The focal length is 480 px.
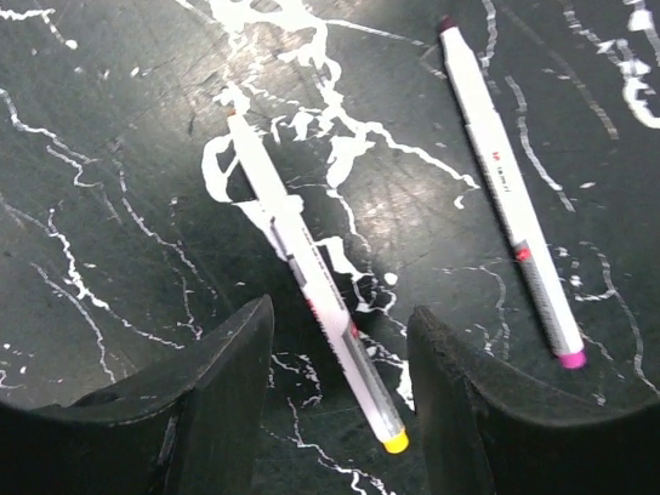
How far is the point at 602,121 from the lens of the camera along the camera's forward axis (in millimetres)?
165

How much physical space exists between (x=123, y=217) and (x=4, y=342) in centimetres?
5.5

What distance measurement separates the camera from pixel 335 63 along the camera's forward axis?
5.80 inches

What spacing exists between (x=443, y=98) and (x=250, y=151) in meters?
0.07

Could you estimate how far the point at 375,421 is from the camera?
0.17 meters

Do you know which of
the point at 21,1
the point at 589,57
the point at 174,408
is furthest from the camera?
the point at 589,57

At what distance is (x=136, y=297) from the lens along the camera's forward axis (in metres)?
0.15

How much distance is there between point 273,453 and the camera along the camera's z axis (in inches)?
6.83

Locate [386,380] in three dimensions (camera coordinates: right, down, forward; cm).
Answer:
(2.1, 4.9, 17.4)

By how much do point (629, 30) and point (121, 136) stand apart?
0.17 m

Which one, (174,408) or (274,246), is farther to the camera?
(274,246)

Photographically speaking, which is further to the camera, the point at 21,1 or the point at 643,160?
the point at 643,160

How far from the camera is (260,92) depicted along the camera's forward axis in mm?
146

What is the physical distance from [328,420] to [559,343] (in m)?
0.09

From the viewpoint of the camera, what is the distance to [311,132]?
15.1 cm

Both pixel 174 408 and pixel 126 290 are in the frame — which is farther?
pixel 126 290

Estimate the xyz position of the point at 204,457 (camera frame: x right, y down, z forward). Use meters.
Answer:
(-0.022, 0.036, 0.082)

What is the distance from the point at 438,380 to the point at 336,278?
69mm

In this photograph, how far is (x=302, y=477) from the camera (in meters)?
0.18

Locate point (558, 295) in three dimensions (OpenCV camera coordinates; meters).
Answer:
(0.081, 0.017, 0.166)

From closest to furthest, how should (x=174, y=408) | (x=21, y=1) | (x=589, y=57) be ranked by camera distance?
(x=174, y=408), (x=21, y=1), (x=589, y=57)

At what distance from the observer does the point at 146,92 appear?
0.14 metres

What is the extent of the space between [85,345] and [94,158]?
6.0cm
